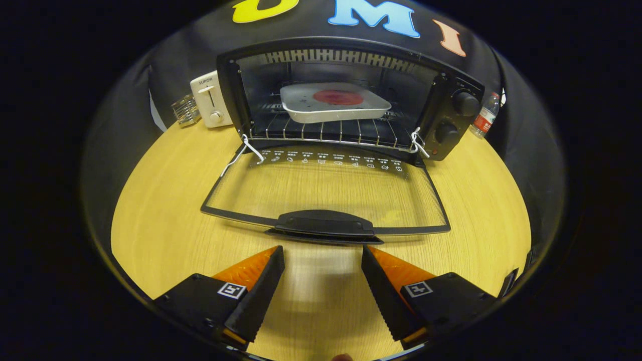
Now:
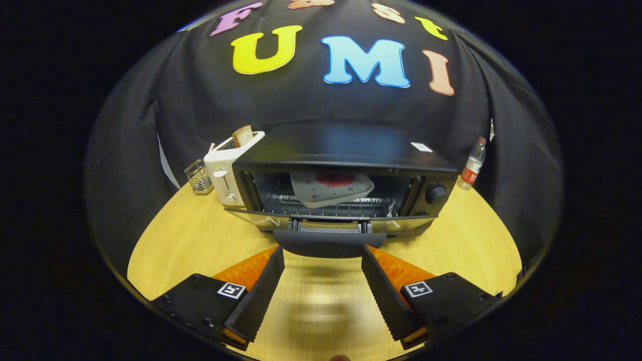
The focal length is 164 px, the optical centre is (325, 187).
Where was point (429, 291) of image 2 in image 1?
on the gripper
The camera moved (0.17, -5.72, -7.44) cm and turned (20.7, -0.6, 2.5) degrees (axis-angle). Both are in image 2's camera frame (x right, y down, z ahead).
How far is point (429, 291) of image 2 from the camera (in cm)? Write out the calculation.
In image 1: it moves with the camera, so can't triangulate
Estimated depth ~ 5.7 cm
